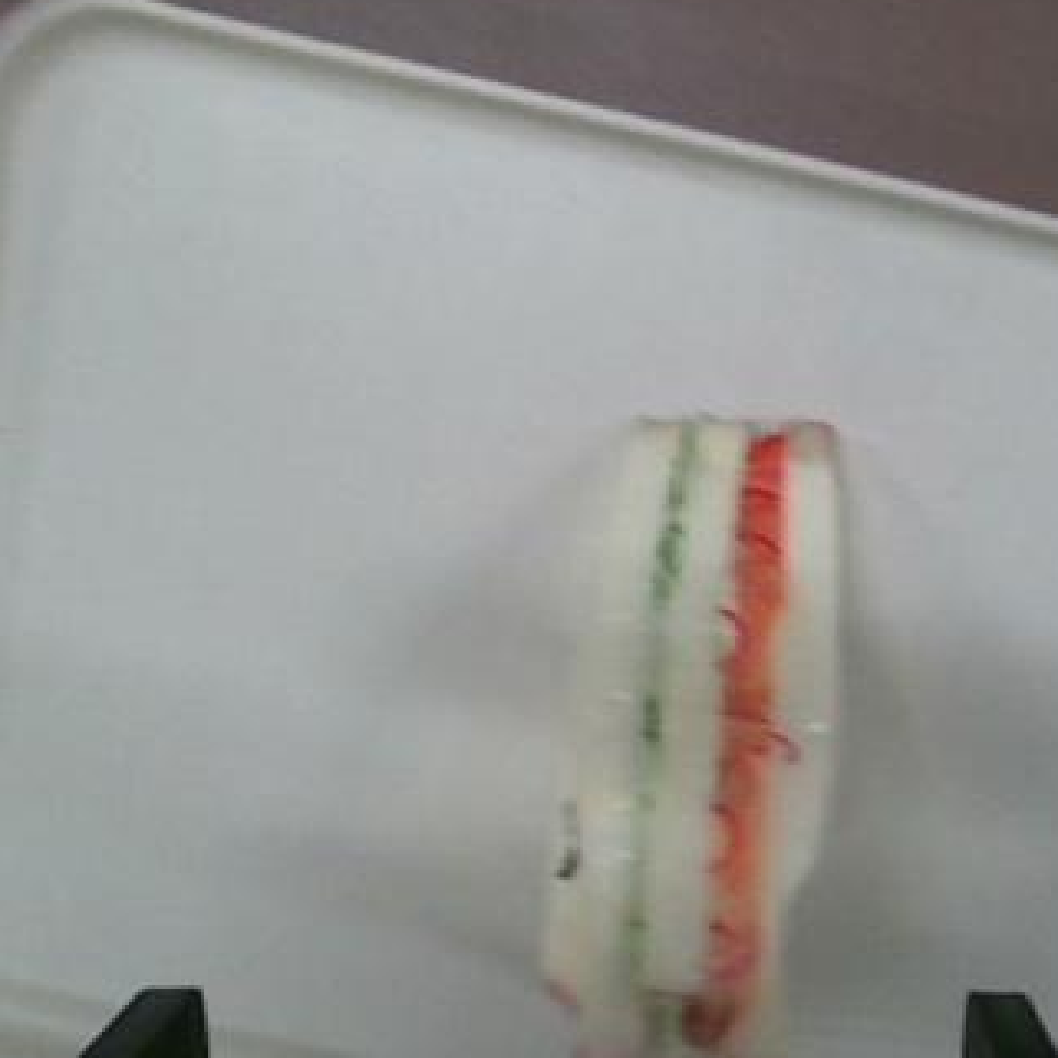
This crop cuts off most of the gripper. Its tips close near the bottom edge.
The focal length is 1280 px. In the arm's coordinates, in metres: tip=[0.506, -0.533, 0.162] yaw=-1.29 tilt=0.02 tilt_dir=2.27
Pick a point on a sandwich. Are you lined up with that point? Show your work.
Sandwich: pixel (690, 749)
Going straight down, the gripper lands at: (636, 776)
Error right in the image ≈ 0.011 m
Error up in the image ≈ 0.005 m
Image right, in the arm's axes = (cos(yaw), sin(yaw)) = (cos(-1.29), sin(-1.29)) = (0.277, -0.961)
Image up, in the arm's axes = (-sin(yaw), cos(yaw)) = (0.961, 0.277)
Move = error right · image right + error up · image up = 0.011 · (0.277, -0.961) + 0.005 · (0.961, 0.277) = (0.008, -0.009) m
Goal = tip + move = (0.506, -0.533) + (0.008, -0.009) = (0.514, -0.542) m
Length of the move = √(0.008² + (-0.009)²) = 0.012 m
Lined up (within 0.02 m)? 0.012 < 0.02, so yes
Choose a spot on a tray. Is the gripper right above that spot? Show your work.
Tray: pixel (222, 387)
Going straight down, the gripper lands at: (636, 776)
Error right in the image ≈ -0.101 m
Error up in the image ≈ 0.079 m
Image right, in the arm's axes = (cos(yaw), sin(yaw)) = (cos(-1.29), sin(-1.29)) = (0.277, -0.961)
Image up, in the arm's axes = (-sin(yaw), cos(yaw)) = (0.961, 0.277)
Move = error right · image right + error up · image up = -0.101 · (0.277, -0.961) + 0.079 · (0.961, 0.277) = (0.048, 0.119) m
Goal = tip + move = (0.506, -0.533) + (0.048, 0.119) = (0.554, -0.414) m
Length of the move = √(0.048² + 0.119²) = 0.128 m
Lined up (within 0.02 m)? 0.128 ≥ 0.02, so no
